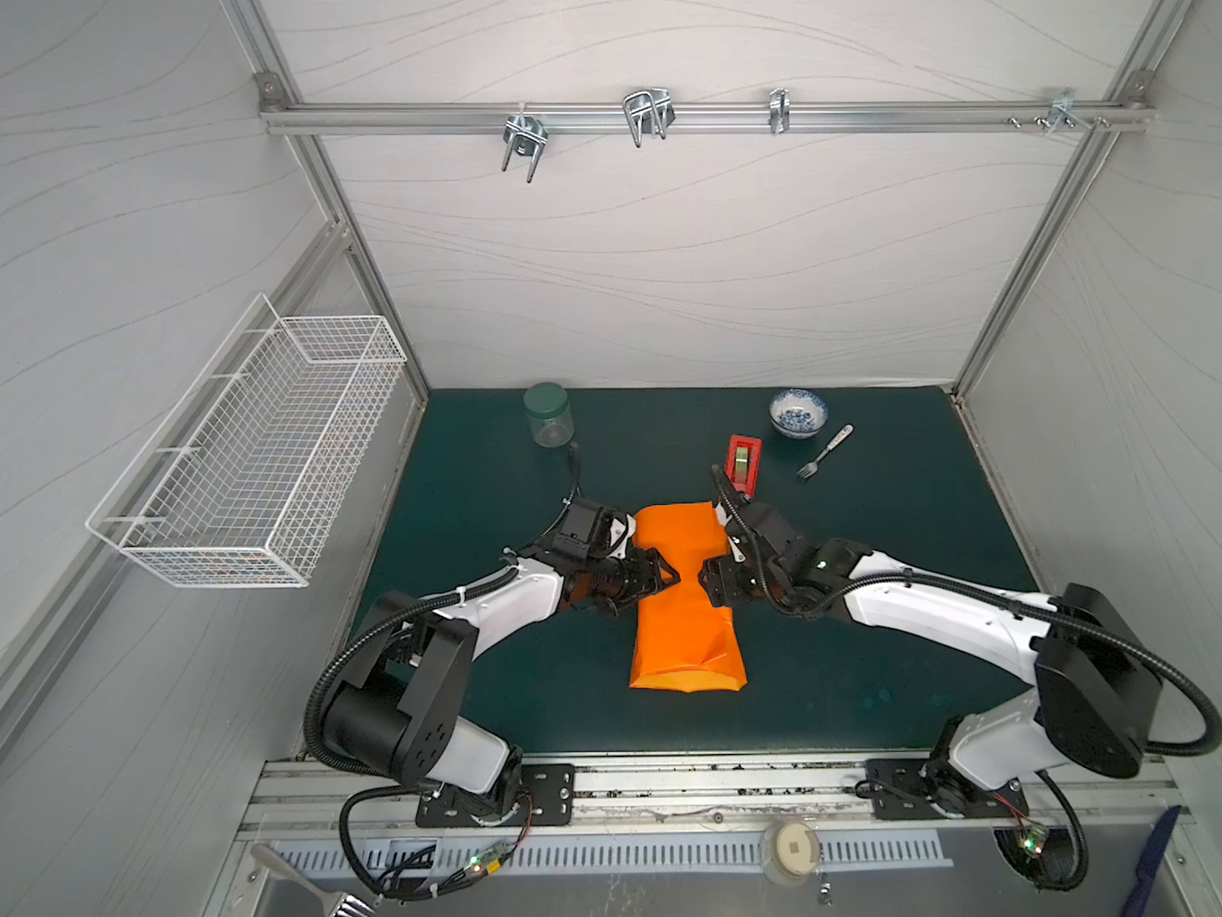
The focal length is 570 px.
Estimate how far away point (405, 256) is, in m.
1.019
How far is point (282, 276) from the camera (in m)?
0.838
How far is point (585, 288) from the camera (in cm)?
107.9
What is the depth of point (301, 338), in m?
0.798
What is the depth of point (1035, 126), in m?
0.813
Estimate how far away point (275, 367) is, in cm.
76.7
